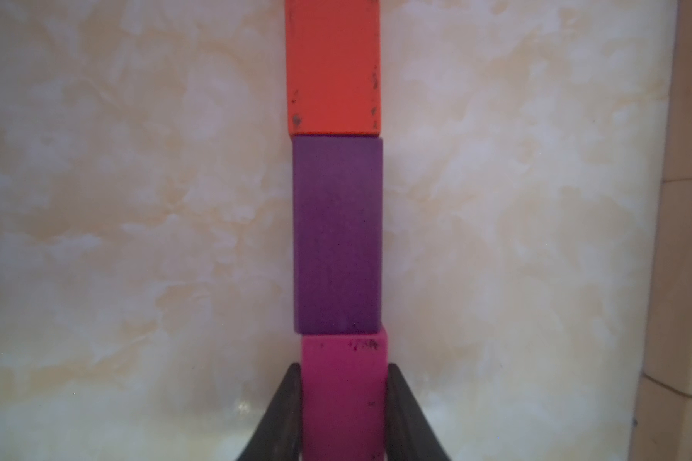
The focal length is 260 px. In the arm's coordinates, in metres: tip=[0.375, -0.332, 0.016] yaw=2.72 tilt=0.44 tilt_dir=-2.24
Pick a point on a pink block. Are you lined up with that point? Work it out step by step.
Pink block: at (342, 361)
Spot straight below the gripper: (344, 376)
Gap right in the image ≈ -0.001 m
Gap up in the image ≈ 0.012 m
Image right, in the arm's axes = (cos(yaw), sin(yaw)) = (cos(2.72), sin(2.72)) = (-0.912, 0.409)
Image up, in the arm's axes = (-sin(yaw), cos(yaw)) = (-0.409, -0.912)
Move = gap right × image right + gap up × image up = -0.001 × (-0.912, 0.409) + 0.012 × (-0.409, -0.912) = (-0.004, -0.011) m
New position = tip + move = (0.375, -0.332) + (-0.004, -0.011) = (0.371, -0.343) m
Distance to move = √((-0.004)² + (-0.011)²) = 0.012 m
Lined up (within 0.02 m)? 0.012 < 0.02, so yes
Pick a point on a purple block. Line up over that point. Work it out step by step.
Purple block: at (337, 165)
Spot straight below the gripper: (344, 376)
Gap right in the image ≈ -0.002 m
Gap up in the image ≈ 0.070 m
Image right, in the arm's axes = (cos(yaw), sin(yaw)) = (cos(2.72), sin(2.72)) = (-0.912, 0.409)
Image up, in the arm's axes = (-sin(yaw), cos(yaw)) = (-0.409, -0.912)
Move = gap right × image right + gap up × image up = -0.002 × (-0.912, 0.409) + 0.070 × (-0.409, -0.912) = (-0.027, -0.065) m
New position = tip + move = (0.375, -0.332) + (-0.027, -0.065) = (0.348, -0.397) m
Distance to move = √((-0.027)² + (-0.065)²) = 0.070 m
Lined up to begin with (within 0.02 m)? 0.070 ≥ 0.02, so no
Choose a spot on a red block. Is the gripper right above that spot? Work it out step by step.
Red block: at (332, 29)
Spot straight below the gripper: (344, 376)
Gap right in the image ≈ -0.004 m
Gap up in the image ≈ 0.108 m
Image right, in the arm's axes = (cos(yaw), sin(yaw)) = (cos(2.72), sin(2.72)) = (-0.912, 0.409)
Image up, in the arm's axes = (-sin(yaw), cos(yaw)) = (-0.409, -0.912)
Move = gap right × image right + gap up × image up = -0.004 × (-0.912, 0.409) + 0.108 × (-0.409, -0.912) = (-0.041, -0.100) m
New position = tip + move = (0.375, -0.332) + (-0.041, -0.100) = (0.334, -0.432) m
Distance to move = √((-0.041)² + (-0.100)²) = 0.108 m
Lined up (within 0.02 m)? 0.108 ≥ 0.02, so no
